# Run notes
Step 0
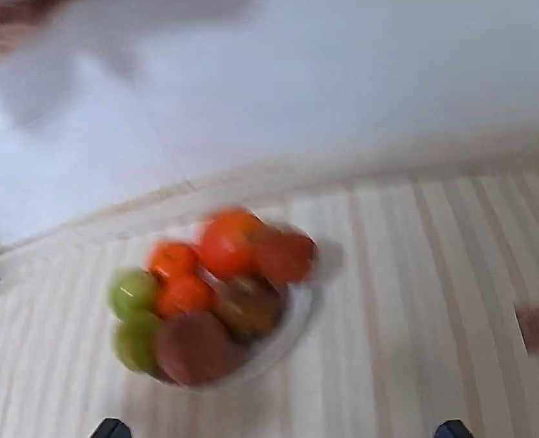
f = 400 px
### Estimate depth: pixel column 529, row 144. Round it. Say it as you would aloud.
forty-three centimetres

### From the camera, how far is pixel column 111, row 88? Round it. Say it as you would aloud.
forty centimetres

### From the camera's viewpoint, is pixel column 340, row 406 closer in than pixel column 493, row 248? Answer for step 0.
yes

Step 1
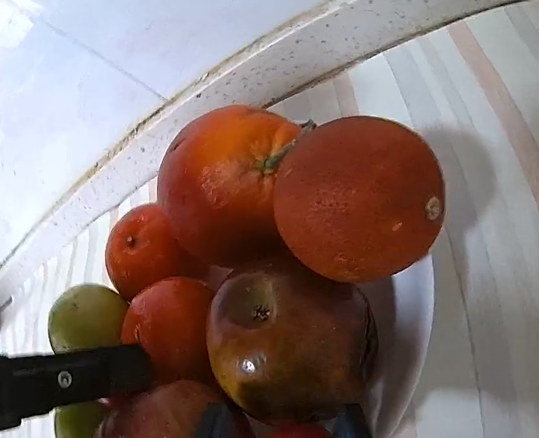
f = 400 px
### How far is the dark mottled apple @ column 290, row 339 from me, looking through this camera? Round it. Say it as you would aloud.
eleven centimetres

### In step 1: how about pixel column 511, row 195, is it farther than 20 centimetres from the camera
no

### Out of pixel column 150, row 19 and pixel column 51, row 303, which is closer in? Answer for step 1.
pixel column 150, row 19

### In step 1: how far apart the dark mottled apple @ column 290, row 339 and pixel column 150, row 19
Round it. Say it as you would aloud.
twenty centimetres

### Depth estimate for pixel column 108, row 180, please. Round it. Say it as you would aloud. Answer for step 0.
fifty centimetres

